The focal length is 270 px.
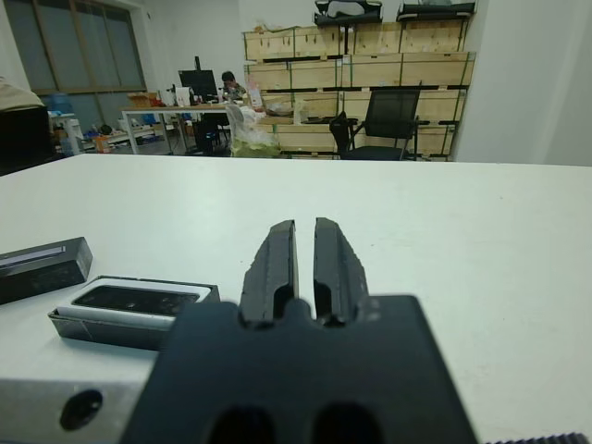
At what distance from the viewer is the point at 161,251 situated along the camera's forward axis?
30.8cm

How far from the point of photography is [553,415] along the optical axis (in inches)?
5.52

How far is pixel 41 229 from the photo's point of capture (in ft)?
1.21

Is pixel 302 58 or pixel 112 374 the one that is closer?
pixel 112 374

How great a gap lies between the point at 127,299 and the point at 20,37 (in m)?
4.95

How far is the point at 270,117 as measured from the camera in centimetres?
268.4

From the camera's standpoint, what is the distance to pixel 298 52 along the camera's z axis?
7.868 feet

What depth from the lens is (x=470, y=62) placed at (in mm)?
2105

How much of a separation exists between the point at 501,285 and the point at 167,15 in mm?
5085

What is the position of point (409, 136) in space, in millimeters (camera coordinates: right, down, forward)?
(810, -788, 2144)

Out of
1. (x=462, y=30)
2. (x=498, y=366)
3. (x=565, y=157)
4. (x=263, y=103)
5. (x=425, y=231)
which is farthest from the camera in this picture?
(x=263, y=103)

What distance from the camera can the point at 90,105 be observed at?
12.618 ft

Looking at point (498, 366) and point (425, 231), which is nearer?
point (498, 366)

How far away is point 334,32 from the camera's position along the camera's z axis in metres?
2.28

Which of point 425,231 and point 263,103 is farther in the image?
point 263,103

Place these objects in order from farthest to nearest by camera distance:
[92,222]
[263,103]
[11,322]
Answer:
[263,103] > [92,222] > [11,322]

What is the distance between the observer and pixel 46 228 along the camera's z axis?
1.221 feet

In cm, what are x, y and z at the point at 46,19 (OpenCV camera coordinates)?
(-324.1, -272.3, 321.2)

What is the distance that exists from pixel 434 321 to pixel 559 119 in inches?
84.25

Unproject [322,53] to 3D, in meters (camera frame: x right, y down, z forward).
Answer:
(0.144, -1.588, 2.362)

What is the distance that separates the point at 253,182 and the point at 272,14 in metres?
2.66

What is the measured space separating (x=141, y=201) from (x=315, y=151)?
2.37m

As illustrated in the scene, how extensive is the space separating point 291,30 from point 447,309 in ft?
9.23
